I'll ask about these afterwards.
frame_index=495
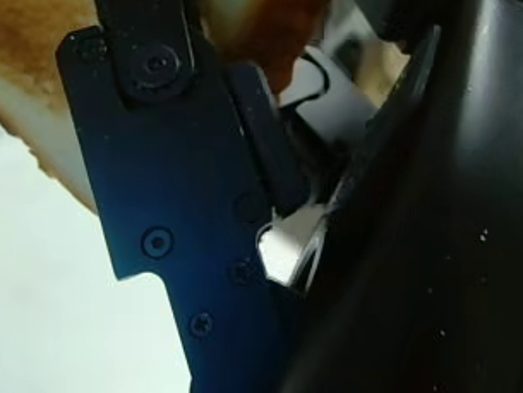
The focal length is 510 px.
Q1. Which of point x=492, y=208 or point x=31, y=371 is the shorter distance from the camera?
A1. Point x=492, y=208, by the look of it.

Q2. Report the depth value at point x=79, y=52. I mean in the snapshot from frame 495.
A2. Its depth is about 3 inches.

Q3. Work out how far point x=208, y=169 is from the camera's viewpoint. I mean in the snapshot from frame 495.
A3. Somewhere near 3 inches.

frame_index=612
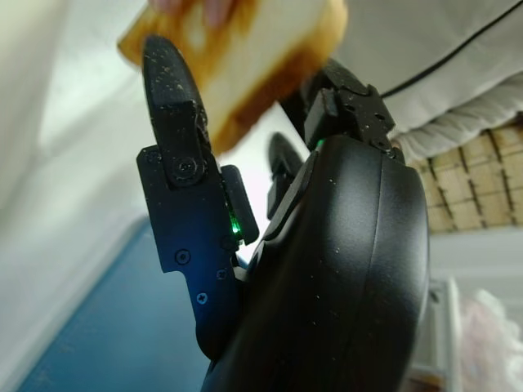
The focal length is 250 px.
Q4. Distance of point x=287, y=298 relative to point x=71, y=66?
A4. I get 11 inches.

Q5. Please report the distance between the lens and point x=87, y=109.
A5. I'd estimate 9 inches.

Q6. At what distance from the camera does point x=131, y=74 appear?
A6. Estimated at 11 inches.

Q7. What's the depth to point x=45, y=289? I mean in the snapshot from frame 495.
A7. Depth: 16 inches.

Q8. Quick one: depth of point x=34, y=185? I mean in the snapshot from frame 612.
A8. Approximately 7 inches.

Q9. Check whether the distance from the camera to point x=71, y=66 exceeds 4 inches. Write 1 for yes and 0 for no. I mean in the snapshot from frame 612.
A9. 1

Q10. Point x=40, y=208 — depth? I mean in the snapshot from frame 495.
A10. 17 inches, roughly.

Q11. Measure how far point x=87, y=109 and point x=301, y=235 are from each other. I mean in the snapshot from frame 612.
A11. Around 10 inches, point to point.

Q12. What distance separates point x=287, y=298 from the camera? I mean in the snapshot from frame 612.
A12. It's roughly 2 inches from the lens.

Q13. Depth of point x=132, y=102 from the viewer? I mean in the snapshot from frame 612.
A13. 10 inches, roughly.

